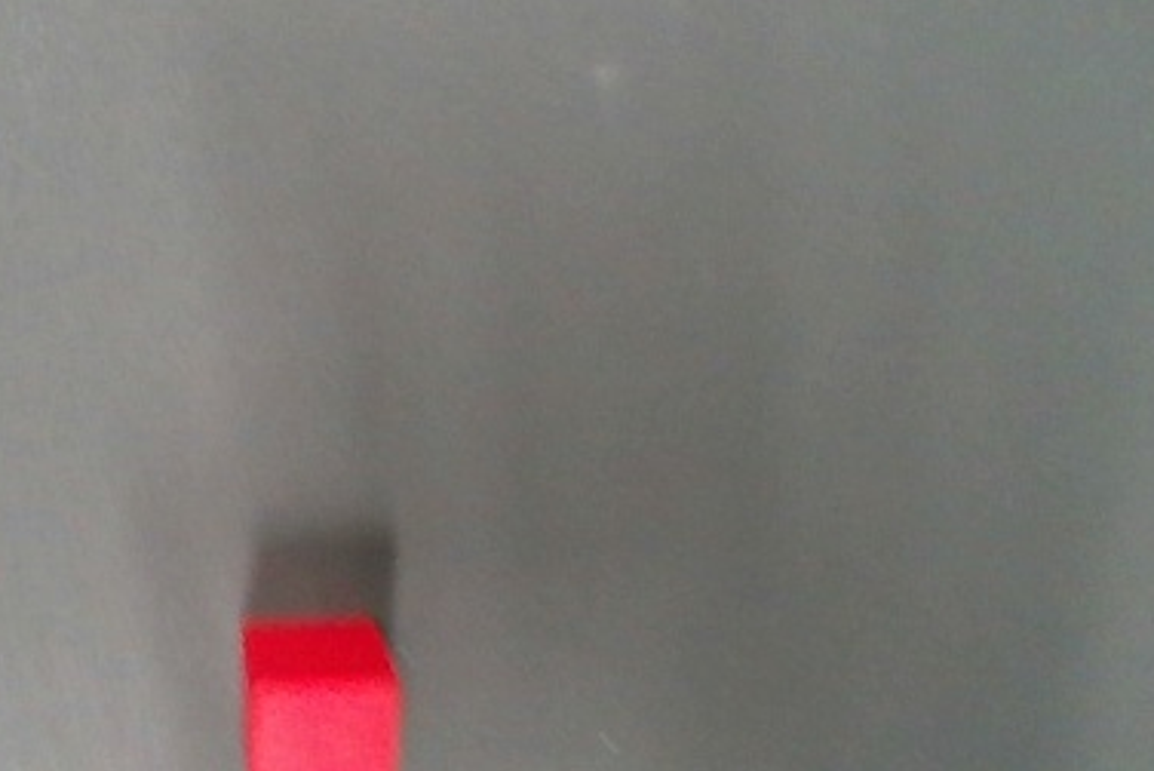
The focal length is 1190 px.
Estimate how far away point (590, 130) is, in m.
0.288
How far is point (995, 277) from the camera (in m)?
0.325
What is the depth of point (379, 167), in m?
0.280
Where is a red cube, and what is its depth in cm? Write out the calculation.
Location: (326, 701)
Edges: (246, 719), (399, 714)
Size in the image = sqrt((399 - 246)^2 + (719 - 714)^2) = 153 px
Physical size ≈ 3.7 cm
Distance from the camera = focal length * physical size / size in the image = 1190 * 3.7 / 153 = 28.8 cm
